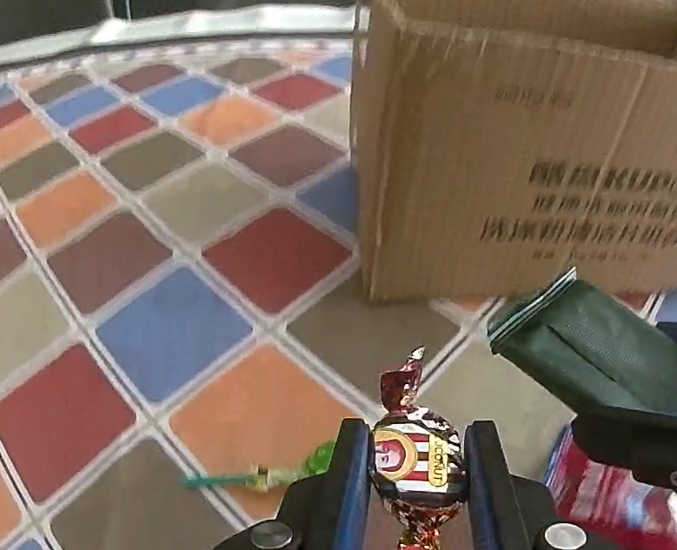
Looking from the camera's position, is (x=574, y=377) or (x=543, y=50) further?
(x=543, y=50)

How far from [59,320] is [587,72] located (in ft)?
0.95

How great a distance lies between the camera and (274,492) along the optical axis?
209mm

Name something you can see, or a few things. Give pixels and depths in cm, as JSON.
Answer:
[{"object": "open cardboard box", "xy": [563, 171], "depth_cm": 21.8}, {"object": "foil-wrapped candy", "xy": [420, 473], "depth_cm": 10.6}]

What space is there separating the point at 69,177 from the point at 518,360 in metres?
0.36

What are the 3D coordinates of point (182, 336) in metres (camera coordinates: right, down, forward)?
(-0.081, 0.031, 0.267)

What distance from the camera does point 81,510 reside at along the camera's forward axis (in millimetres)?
199

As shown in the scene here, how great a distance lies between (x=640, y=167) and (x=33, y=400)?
0.32 metres

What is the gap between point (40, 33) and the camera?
704 millimetres

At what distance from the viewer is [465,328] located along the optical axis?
0.27 meters

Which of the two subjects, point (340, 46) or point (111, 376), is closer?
point (111, 376)

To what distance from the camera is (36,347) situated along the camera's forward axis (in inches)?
10.26

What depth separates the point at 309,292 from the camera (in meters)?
0.29

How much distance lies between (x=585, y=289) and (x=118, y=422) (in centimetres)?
20.8

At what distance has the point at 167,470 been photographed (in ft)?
0.70

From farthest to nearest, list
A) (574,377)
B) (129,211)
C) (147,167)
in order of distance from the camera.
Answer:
(147,167) > (129,211) > (574,377)

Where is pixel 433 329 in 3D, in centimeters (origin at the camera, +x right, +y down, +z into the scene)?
(4.8, 2.8, 27.0)

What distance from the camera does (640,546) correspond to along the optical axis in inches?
6.50
